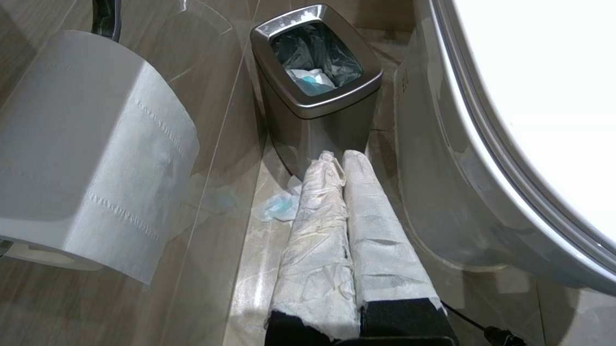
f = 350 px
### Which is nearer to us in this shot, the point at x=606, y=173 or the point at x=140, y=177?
point at x=140, y=177

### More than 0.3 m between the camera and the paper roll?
no

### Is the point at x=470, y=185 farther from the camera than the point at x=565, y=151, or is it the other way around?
point at x=470, y=185

